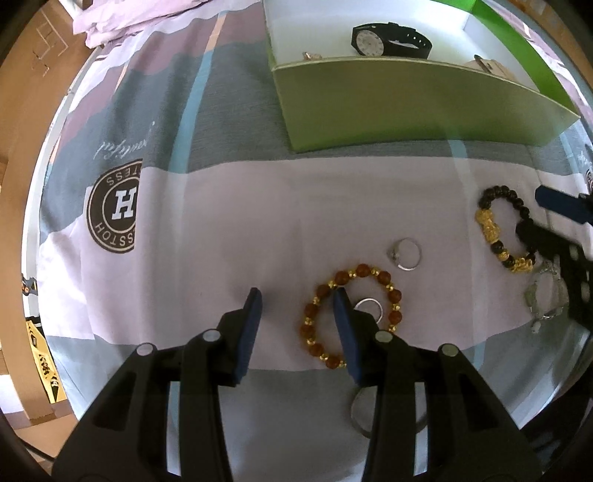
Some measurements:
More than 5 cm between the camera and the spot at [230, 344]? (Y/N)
Y
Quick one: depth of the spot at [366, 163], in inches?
roughly 5.2 in
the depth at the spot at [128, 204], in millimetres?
roughly 150 mm
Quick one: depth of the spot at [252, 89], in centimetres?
roughly 15.3 cm
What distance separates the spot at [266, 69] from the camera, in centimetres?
roughly 15.6 cm
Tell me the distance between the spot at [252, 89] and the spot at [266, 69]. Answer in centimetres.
roughly 2.7 cm
